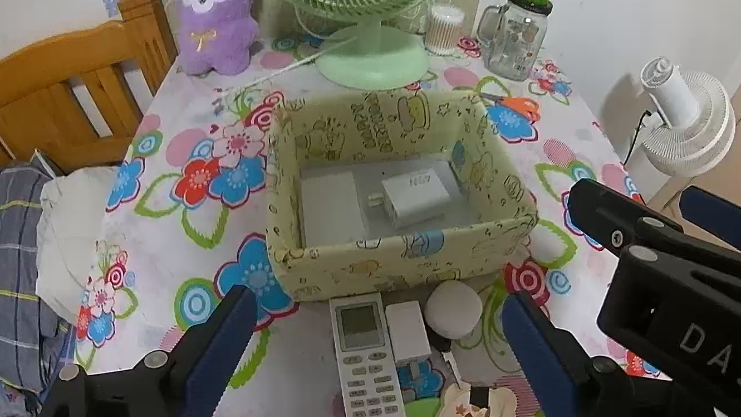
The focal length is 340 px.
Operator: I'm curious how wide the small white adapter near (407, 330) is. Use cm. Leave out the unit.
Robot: 2.8
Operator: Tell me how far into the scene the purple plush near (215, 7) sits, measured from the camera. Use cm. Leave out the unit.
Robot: 39.5
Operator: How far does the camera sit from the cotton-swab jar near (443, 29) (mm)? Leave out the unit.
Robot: 493
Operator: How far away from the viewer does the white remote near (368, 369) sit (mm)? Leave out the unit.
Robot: 237
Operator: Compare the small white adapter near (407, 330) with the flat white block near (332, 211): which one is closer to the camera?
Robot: small white adapter
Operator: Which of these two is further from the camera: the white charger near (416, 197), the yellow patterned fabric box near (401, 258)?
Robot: white charger
